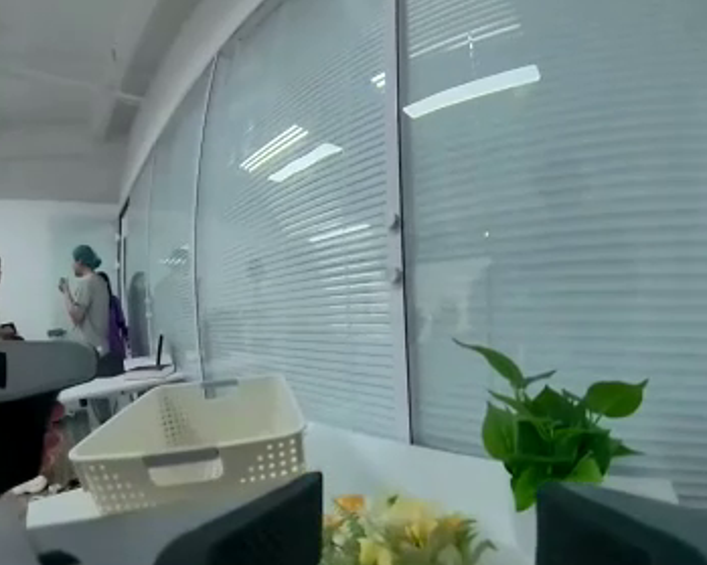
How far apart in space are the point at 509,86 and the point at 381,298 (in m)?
0.469

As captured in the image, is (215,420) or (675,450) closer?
(675,450)

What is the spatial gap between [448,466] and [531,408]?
239mm

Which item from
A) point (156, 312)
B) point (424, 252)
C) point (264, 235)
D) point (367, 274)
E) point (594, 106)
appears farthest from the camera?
point (156, 312)

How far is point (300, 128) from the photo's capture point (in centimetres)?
87.1

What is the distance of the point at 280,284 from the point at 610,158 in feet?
2.670

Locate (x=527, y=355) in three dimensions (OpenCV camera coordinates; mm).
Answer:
(269, 111, 414)

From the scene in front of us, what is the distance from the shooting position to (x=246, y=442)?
0.898 feet

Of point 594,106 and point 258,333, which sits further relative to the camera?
point 258,333

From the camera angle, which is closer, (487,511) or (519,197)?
(487,511)

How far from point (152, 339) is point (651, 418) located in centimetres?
254.1

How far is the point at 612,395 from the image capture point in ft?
0.672

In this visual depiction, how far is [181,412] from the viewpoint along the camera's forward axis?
551mm

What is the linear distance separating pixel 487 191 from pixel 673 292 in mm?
333

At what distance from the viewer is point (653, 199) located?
0.295 metres

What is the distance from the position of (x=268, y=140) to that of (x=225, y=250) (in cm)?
41.6

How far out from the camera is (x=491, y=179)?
1.564 ft

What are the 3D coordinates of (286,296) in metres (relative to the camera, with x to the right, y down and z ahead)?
(-0.184, 0.037, 0.865)

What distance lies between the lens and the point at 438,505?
1.075 feet

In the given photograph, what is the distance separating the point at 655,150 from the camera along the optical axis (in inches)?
11.51

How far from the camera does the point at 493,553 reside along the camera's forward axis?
0.221m

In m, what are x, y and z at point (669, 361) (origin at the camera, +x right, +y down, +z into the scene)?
(0.422, 0.095, 0.263)

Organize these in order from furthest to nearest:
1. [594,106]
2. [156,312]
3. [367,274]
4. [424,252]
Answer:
[156,312] > [367,274] > [424,252] > [594,106]
